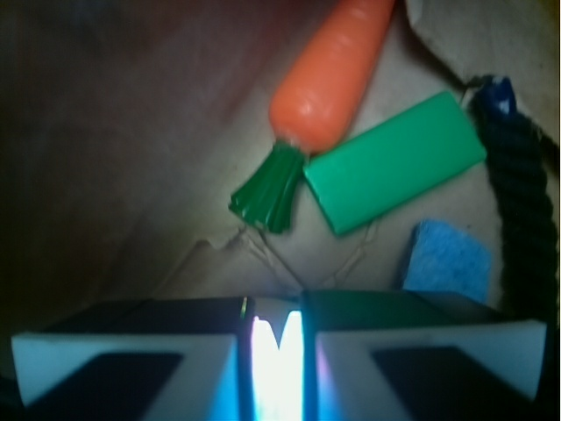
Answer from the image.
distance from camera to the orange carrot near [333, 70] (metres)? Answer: 0.094 m or so.
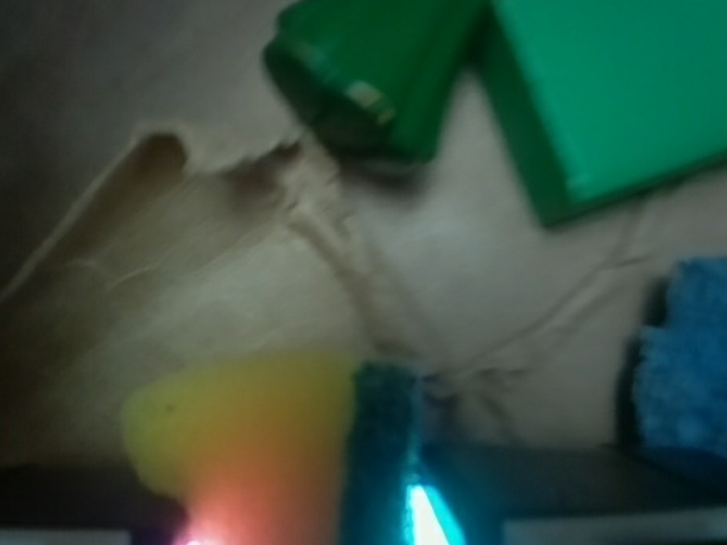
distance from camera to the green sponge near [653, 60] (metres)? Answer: 0.067 m or so.
